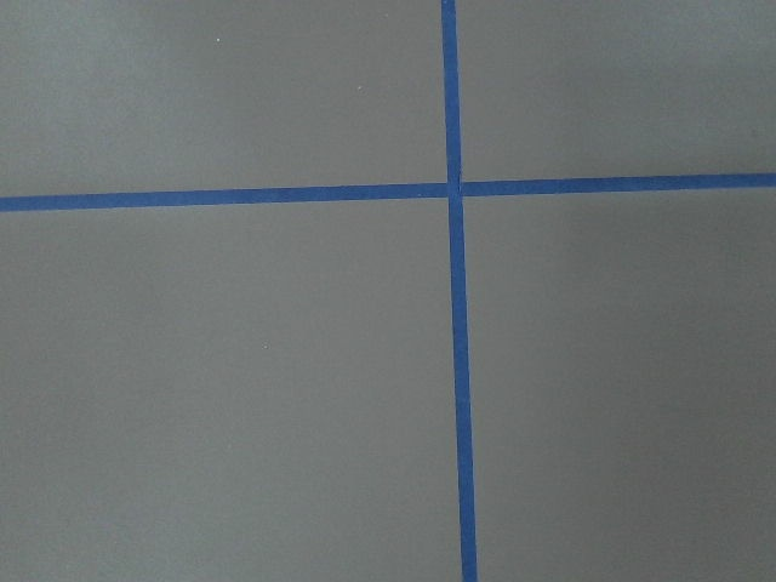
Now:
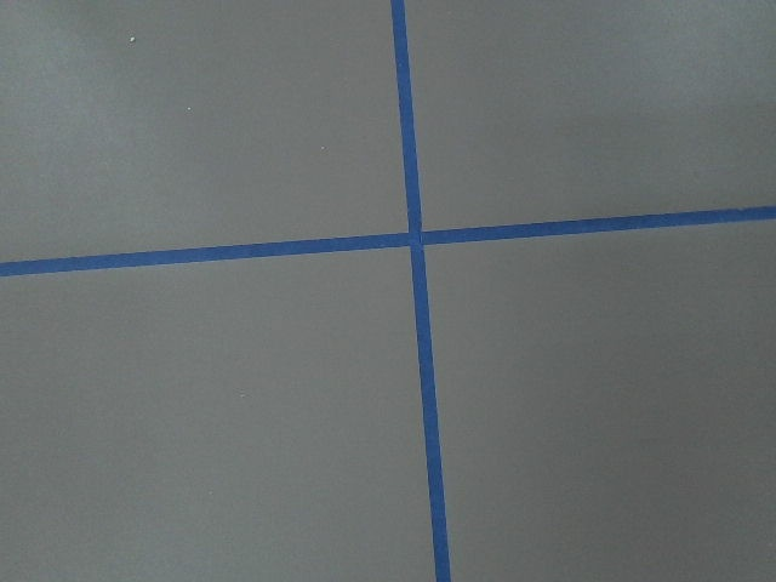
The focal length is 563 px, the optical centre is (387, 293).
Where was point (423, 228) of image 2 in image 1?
[463, 179]
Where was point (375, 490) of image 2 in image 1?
[401, 451]
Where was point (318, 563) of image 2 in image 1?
[339, 523]
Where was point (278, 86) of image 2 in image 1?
[313, 20]
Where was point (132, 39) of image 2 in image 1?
out of view
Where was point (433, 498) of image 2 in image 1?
[461, 462]
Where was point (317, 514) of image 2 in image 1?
[339, 473]
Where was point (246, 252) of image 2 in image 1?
[274, 197]
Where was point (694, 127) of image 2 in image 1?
[755, 84]
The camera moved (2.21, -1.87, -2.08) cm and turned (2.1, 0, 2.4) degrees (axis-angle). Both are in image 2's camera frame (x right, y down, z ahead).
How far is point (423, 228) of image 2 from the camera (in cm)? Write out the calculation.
In image 1: (463, 179)
Lens distortion: small
Corrected for the turn = (463, 179) rotated by (-2.1, 0, -2.4) degrees = (458, 197)
Shift in x = 458 - 423 = 35 px
Pixels from centre = 458 - 387 = 71 px
Depth = (focal length * move right - pixels from centre * move ahead) / shift = (563 * 2.21 - 71 * (-2.08)) / 35 = (1244.23 - (-147.68)) / 35 = 1391.91 / 35 = 39.8 cm
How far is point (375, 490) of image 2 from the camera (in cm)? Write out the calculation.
In image 1: (401, 451)
Lens distortion: small
Corrected for the turn = (401, 451) rotated by (-2.1, 0, -2.4) degrees = (408, 473)
Shift in x = 408 - 375 = 33 px
Pixels from centre = 408 - 387 = 21 px
Depth = (focal length * move right - pixels from centre * move ahead) / shift = (563 * 2.21 - 21 * (-2.08)) / 33 = (1244.23 - (-43.68)) / 33 = 1287.91 / 33 = 39.0 cm
